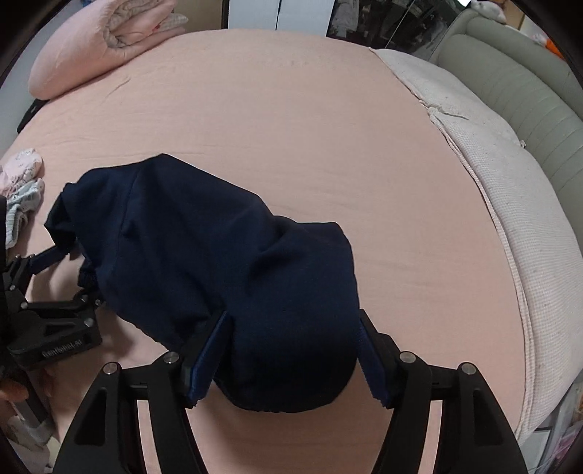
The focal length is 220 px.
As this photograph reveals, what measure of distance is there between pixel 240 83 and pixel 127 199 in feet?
1.13

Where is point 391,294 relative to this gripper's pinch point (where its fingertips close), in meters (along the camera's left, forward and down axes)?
(-0.083, 0.047, -0.004)

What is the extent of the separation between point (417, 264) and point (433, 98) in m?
0.52

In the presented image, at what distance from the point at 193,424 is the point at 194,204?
14.3 centimetres

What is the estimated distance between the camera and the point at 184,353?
2.97 inches

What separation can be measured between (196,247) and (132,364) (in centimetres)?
10.5

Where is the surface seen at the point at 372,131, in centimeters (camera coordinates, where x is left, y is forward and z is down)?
(-12.2, 28.9, -18.7)

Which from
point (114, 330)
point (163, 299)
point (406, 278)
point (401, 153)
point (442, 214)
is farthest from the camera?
point (401, 153)

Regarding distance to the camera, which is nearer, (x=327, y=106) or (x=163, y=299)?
(x=163, y=299)

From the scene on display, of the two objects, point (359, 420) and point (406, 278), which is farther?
point (406, 278)

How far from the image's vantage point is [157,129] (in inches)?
9.39

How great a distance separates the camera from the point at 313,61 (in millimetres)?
431

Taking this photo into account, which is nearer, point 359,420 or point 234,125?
point 359,420

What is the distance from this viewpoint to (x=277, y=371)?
0.331 ft

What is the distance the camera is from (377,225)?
0.678 ft

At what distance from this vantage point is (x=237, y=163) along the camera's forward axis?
220 mm

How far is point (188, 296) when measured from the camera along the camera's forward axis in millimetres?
111

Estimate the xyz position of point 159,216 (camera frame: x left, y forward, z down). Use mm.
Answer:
(77, 115, -23)

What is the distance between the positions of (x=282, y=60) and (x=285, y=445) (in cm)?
67.5

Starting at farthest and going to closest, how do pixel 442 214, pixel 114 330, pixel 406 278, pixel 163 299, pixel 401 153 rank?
1. pixel 401 153
2. pixel 442 214
3. pixel 406 278
4. pixel 114 330
5. pixel 163 299

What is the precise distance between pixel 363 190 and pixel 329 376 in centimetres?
18.7

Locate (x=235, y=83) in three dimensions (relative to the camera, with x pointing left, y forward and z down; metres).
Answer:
(0.101, 0.316, -0.313)

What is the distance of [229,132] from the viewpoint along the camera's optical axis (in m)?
0.24

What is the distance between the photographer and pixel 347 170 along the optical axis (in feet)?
0.78

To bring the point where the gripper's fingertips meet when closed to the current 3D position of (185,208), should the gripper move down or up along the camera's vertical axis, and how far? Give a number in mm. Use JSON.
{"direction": "up", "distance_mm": 64}

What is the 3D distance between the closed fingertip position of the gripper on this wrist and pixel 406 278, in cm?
11.8

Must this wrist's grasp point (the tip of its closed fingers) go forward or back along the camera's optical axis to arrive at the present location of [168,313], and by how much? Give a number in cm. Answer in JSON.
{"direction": "back", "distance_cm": 2.1}
